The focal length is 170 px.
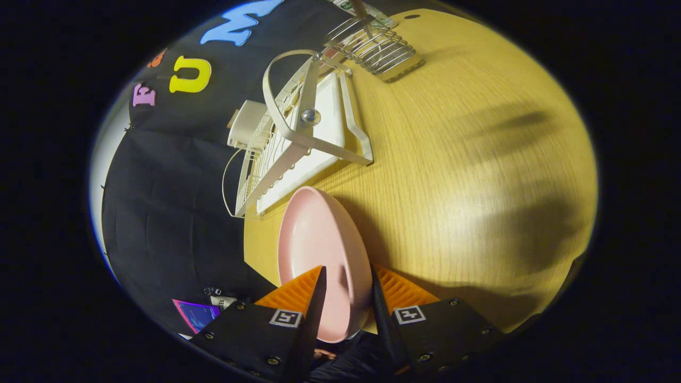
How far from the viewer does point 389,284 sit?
10.4cm

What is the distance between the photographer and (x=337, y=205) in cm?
14.2

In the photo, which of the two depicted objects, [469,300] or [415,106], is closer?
[469,300]

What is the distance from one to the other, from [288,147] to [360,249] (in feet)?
0.332

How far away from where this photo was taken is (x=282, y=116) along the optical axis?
0.104m

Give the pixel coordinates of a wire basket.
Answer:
(378, 48)

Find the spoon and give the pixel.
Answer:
(361, 16)

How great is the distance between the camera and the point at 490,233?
0.255ft

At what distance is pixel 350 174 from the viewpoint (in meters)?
0.186

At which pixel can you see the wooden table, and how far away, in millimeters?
[468, 175], 94 millimeters

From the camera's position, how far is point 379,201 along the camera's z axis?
152 millimetres

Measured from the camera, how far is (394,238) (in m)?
0.133

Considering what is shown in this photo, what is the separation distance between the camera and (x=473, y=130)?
92mm

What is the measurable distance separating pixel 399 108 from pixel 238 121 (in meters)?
0.586

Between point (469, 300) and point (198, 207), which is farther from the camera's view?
point (198, 207)

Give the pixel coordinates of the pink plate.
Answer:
(319, 256)

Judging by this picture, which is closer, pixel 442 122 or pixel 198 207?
pixel 442 122

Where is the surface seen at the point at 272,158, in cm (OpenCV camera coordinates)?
(-19.2, -12.1, 42.7)

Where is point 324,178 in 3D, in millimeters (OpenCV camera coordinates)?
(-26, -29, 222)

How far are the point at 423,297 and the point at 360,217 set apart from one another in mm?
101

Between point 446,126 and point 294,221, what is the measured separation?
8.93 inches

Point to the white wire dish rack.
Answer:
(298, 143)

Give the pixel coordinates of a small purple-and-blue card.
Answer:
(193, 315)
